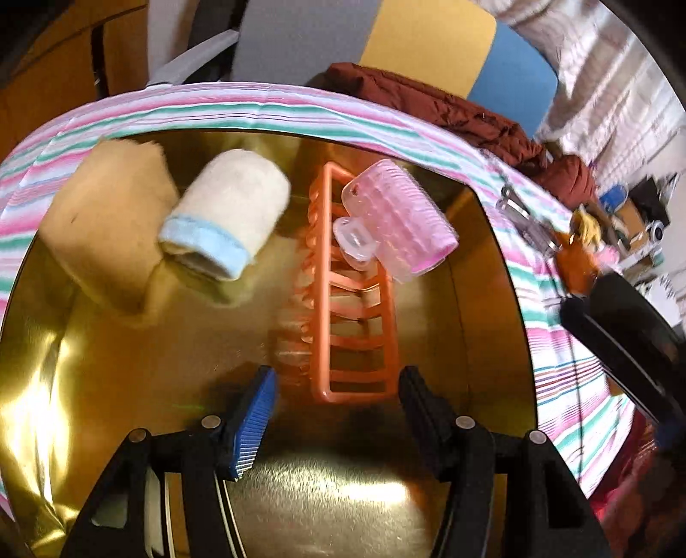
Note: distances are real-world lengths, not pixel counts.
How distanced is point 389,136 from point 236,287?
232 millimetres

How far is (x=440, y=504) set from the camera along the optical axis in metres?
0.11

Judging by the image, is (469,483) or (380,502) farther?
(380,502)

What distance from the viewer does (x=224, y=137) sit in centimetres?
12.8

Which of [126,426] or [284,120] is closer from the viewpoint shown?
[126,426]

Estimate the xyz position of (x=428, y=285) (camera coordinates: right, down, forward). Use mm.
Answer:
(62, -10, 170)

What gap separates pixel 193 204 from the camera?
10.7 centimetres

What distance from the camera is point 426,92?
58.3 centimetres

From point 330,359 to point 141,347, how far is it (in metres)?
0.10

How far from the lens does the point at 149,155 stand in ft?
0.32

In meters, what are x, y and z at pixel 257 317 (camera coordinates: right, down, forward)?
(-0.042, 0.009, 0.133)

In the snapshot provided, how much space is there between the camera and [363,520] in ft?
0.34

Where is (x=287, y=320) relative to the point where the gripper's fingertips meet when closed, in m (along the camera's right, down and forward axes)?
(-0.026, -0.024, 0.006)

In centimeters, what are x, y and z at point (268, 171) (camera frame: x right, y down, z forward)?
(-3.7, -6.9, 12.6)

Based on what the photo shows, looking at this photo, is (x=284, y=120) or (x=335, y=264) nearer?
(x=335, y=264)

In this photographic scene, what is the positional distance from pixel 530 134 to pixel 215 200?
1172 millimetres

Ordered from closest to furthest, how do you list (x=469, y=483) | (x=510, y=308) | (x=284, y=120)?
(x=469, y=483) < (x=510, y=308) < (x=284, y=120)

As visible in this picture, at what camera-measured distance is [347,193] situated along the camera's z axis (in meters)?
0.14

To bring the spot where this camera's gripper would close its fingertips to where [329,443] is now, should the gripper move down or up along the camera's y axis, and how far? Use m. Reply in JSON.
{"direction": "down", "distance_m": 0.036}

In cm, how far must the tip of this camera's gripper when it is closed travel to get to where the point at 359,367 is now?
1.3

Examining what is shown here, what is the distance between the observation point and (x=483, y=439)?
6.3 centimetres

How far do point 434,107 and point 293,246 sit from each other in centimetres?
75.6

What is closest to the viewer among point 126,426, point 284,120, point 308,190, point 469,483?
point 469,483

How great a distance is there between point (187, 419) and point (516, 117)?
1.17m

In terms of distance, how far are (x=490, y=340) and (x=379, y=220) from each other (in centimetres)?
9.4

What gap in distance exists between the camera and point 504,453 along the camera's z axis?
61mm

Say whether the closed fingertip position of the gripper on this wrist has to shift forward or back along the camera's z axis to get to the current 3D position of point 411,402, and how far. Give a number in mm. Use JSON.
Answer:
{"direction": "back", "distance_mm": 35}
